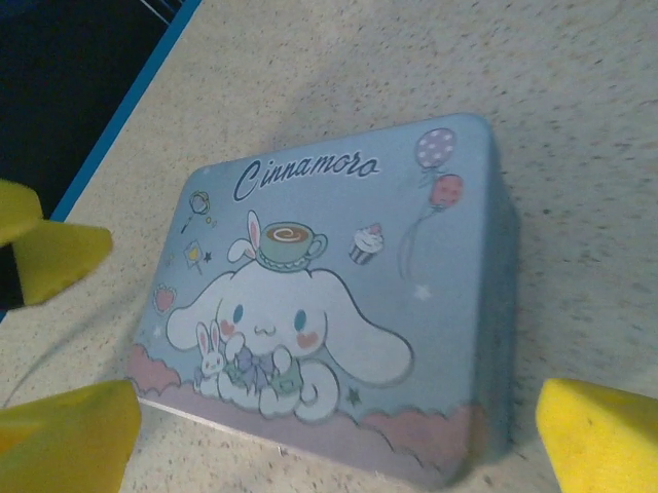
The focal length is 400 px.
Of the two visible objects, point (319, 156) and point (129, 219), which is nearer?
point (319, 156)

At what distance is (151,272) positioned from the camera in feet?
1.177

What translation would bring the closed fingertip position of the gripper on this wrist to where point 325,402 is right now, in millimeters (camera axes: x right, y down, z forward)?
(-3, 18, 46)

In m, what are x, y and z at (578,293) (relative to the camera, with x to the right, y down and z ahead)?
(0.108, 0.019, 0.175)

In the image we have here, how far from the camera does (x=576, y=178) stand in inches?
7.56

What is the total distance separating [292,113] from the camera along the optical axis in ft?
1.081

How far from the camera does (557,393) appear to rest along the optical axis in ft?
0.282

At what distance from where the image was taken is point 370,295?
14.3 cm

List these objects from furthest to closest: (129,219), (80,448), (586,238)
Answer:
(129,219)
(586,238)
(80,448)

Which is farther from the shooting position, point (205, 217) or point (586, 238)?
point (205, 217)

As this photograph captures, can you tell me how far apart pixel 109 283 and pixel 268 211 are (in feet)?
0.926

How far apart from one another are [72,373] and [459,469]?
38.4cm

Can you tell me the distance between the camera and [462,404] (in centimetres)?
11.5

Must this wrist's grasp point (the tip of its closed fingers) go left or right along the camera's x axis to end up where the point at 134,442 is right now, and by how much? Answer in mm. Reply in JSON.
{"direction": "left", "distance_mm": 47}

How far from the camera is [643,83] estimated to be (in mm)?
191

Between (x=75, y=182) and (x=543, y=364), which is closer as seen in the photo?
(x=543, y=364)

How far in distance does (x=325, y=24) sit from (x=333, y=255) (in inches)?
10.94

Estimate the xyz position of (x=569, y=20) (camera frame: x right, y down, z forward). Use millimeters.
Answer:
(134, -130, 224)

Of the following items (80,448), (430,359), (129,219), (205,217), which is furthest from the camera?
(129,219)

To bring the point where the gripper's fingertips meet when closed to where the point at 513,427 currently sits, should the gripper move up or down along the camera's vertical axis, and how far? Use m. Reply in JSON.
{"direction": "down", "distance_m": 0.041}

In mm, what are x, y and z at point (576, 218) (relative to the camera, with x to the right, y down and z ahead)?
(115, -15, 186)

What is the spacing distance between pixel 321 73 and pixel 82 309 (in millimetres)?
327

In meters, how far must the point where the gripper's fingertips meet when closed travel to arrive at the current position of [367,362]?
0.044

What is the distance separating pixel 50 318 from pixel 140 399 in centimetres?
32.5

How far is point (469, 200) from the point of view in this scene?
0.135 meters

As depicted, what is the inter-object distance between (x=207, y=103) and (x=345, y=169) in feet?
0.991

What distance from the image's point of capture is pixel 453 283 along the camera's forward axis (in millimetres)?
129
